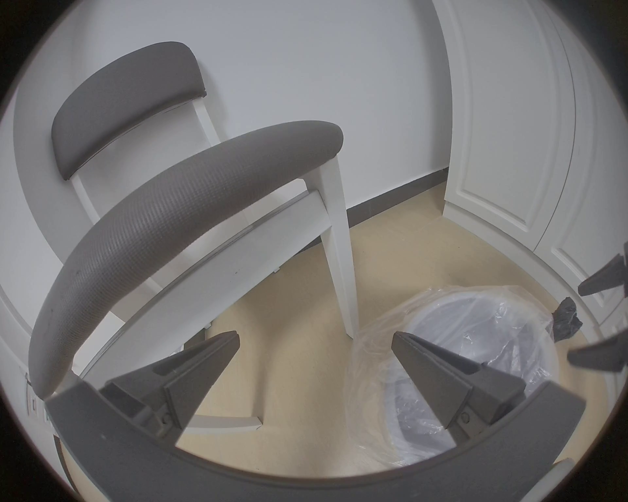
what is distance of the point at x=454, y=229 to the camera
Answer: roughly 56.3 cm
Pick the farther one: the point at x=179, y=179 or the point at x=250, y=318.
Answer: the point at x=250, y=318
I'd like the distance from the camera to the point at x=184, y=302.
Answer: roughly 9.5 cm
How far into the scene is the point at x=195, y=258, counting from the camera?
Answer: roughly 51.0 cm
From the point at x=292, y=272, how far is the point at x=179, y=179?
Answer: roughly 56.5 cm
